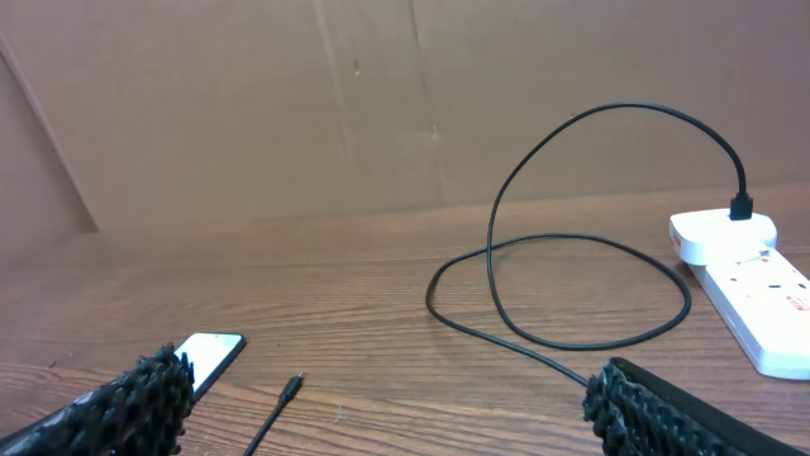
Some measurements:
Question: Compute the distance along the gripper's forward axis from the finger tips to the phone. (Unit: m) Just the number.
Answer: 0.262

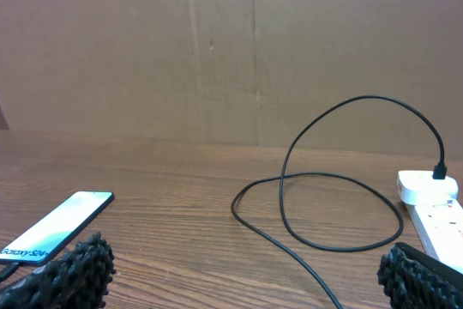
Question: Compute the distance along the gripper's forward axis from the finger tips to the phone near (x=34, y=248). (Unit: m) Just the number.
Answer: 0.206

